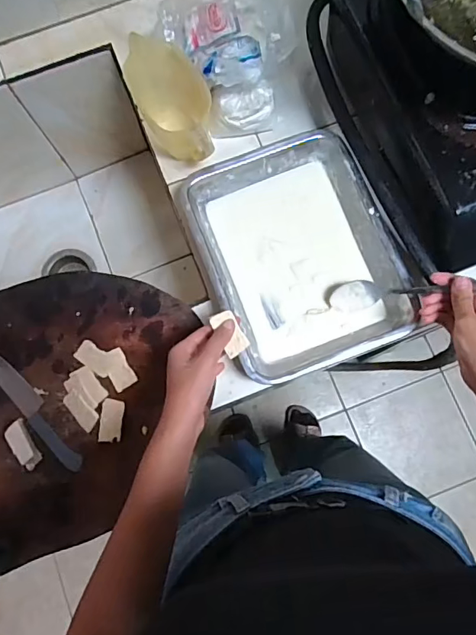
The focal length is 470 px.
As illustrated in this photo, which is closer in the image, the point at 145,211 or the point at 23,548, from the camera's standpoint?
the point at 23,548

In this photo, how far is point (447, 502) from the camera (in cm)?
129.1

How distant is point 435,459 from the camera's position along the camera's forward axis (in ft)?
4.235

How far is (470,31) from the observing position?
1.557 feet

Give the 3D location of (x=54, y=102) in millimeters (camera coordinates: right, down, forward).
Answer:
(-287, -337, 733)

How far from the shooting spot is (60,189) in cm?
93.1

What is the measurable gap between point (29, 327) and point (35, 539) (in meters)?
0.240

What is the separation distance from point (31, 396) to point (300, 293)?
34.5cm

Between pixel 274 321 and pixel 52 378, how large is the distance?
0.276 metres

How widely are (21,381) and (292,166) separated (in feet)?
1.413

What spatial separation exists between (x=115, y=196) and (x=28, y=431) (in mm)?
529

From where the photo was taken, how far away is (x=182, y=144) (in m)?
0.610

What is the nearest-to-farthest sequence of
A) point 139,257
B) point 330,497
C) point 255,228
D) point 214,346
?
point 330,497 → point 214,346 → point 255,228 → point 139,257

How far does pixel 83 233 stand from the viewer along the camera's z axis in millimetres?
914

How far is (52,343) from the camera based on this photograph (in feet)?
1.847

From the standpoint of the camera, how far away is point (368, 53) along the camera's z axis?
0.543 meters

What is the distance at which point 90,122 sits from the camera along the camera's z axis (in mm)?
793

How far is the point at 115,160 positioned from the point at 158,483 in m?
0.691

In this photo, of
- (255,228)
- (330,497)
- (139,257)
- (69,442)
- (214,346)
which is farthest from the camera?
(139,257)

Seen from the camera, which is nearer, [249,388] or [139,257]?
[249,388]

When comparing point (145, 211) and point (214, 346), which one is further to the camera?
point (145, 211)

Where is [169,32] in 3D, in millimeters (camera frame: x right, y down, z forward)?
(-82, -341, 560)

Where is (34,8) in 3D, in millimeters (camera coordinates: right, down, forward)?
(-282, -426, 646)
